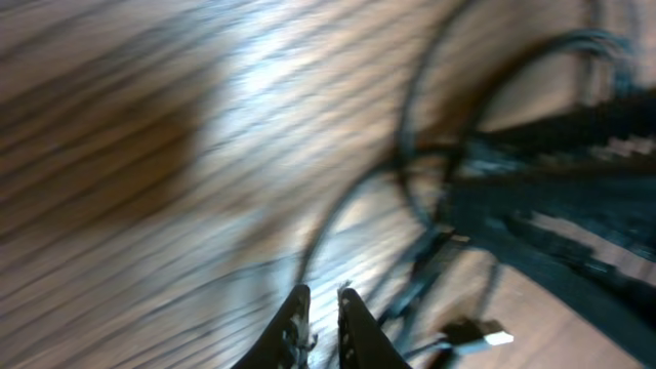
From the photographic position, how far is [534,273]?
3.64 inches

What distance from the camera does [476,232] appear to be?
9.9cm

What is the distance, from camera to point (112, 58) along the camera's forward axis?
0.284 feet

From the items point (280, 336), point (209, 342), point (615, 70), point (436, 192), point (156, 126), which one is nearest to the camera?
point (280, 336)

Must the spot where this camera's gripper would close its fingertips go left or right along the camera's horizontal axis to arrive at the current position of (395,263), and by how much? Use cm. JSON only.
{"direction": "right", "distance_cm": 3.1}

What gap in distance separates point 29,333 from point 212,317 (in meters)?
0.052

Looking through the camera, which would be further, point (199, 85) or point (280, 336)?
point (199, 85)

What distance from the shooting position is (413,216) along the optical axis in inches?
5.88

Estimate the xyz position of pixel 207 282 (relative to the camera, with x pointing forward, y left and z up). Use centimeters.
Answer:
(11.7, 4.3, -3.4)

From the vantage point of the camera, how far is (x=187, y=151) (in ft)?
0.333

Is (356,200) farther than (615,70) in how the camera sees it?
No

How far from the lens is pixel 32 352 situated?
0.328 ft

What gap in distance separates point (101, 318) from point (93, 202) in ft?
0.130

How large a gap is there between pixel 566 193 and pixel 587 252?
0.024 metres

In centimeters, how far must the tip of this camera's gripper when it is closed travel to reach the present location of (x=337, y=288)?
4.9

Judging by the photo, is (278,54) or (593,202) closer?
(593,202)

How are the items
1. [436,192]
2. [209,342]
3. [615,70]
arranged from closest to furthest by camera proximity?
1. [209,342]
2. [436,192]
3. [615,70]

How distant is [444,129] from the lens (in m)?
0.142

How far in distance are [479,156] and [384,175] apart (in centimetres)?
3.6

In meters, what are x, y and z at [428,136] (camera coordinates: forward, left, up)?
(0.139, -0.042, 0.020)

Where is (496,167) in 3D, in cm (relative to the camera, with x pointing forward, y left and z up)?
(12.2, -6.2, 0.7)

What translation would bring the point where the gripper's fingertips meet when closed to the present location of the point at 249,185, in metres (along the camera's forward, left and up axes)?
(0.018, 0.026, 0.034)

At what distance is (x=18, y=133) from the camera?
8.3cm

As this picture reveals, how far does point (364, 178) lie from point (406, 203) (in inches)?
1.03

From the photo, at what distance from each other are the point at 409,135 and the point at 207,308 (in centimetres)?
10.1

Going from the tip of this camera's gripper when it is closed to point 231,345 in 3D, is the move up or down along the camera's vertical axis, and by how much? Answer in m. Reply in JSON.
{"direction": "down", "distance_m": 0.029}

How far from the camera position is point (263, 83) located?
0.105 meters
